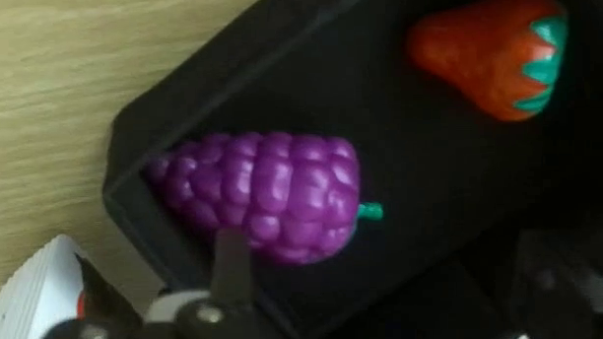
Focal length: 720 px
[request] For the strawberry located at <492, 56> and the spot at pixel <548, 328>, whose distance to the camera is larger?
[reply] The strawberry located at <492, 56>.
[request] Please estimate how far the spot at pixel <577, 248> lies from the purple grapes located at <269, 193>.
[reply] 12.0 cm.
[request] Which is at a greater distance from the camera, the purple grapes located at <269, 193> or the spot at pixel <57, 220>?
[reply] The spot at pixel <57, 220>.
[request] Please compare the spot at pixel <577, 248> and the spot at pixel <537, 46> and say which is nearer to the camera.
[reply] The spot at pixel <537, 46>.
